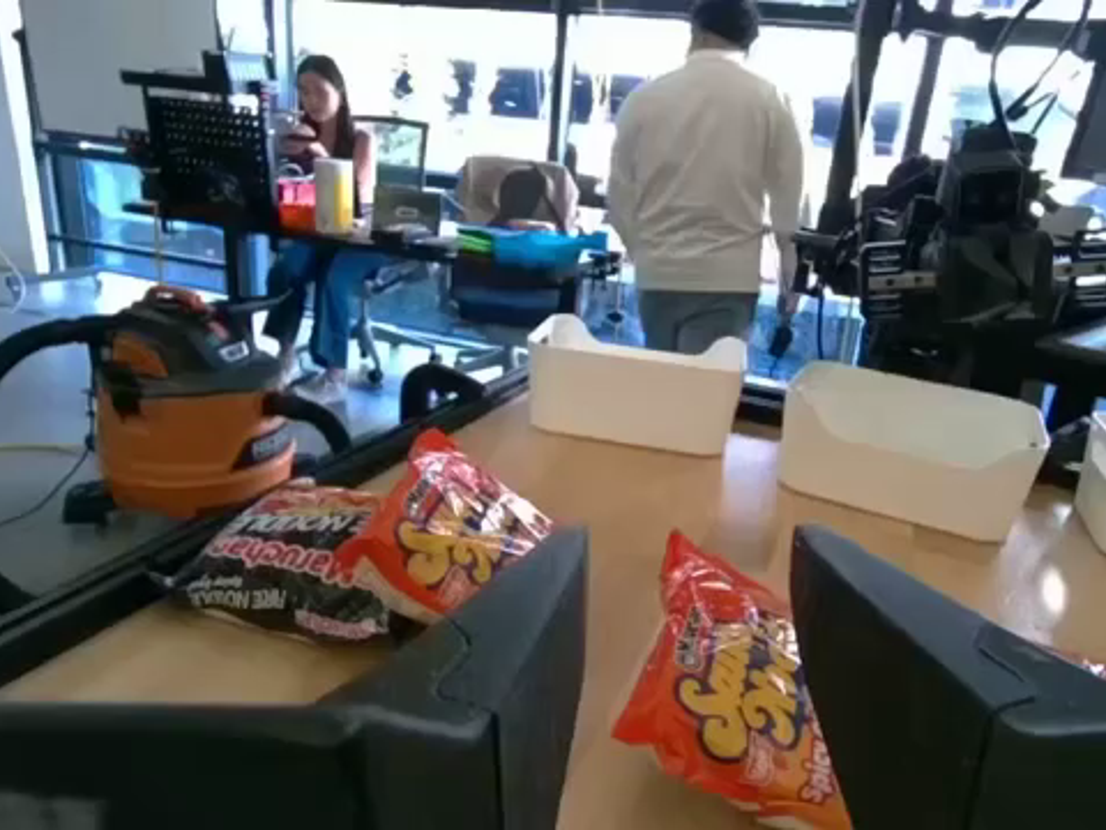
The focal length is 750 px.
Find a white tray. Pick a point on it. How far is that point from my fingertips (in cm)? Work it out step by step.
Where the fingertips would meet: at (686, 553), depth ≈ 11.0 cm
White tray: at (853, 450), depth ≈ 57.2 cm
Ahead = object depth - fingertip depth = 57.2 - 11.0 = 46.2 cm
Right of the fingertips ≈ 17.1 cm
Down from the fingertips ≈ 0.2 cm
Distance = √(ahead² + right² + down²) = √(46.2² + 17.1² + 0.2²) = 49.3 cm
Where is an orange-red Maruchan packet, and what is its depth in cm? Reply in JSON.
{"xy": [720, 713], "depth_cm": 28.2}
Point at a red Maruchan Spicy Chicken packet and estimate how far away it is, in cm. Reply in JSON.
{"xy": [455, 529], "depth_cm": 36.2}
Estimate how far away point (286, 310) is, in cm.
276.4
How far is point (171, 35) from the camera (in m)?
3.199
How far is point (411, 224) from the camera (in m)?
2.217
